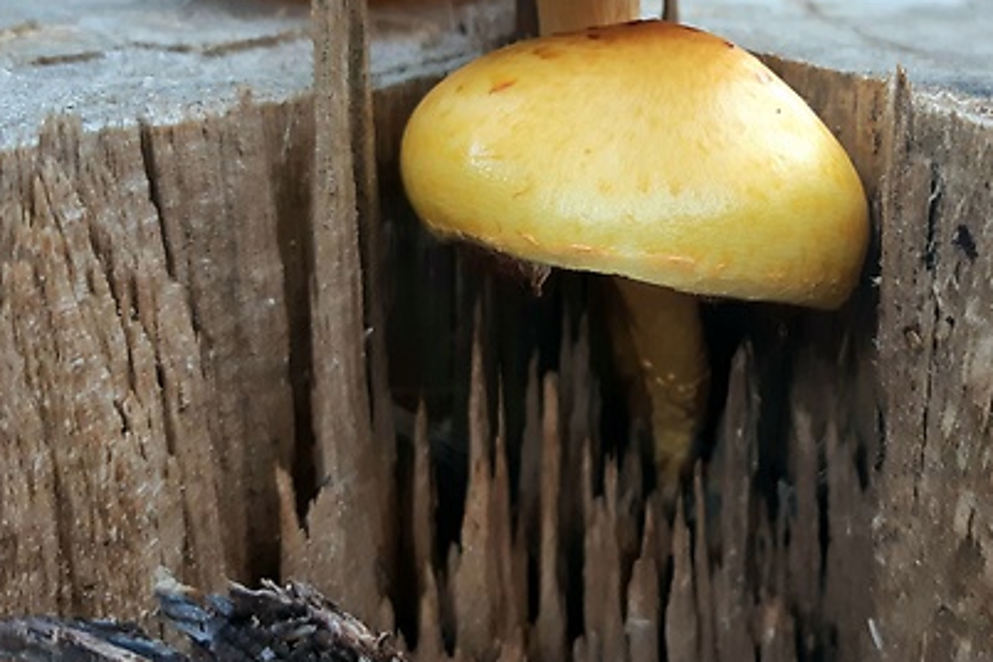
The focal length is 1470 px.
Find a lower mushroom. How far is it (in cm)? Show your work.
Position in the image: (643, 188)
Endpoints: (426, 100), (855, 277)
Span in pixels = sqrt((855 - 426)^2 + (277 - 100)^2) = 464 px
Real span ≈ 5.3 cm
Depth = focal length * real span / span in pixels = 1470 * 5.3 / 464 = 16.8 cm
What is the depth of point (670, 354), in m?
0.197
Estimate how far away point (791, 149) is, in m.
0.171
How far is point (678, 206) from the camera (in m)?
0.163
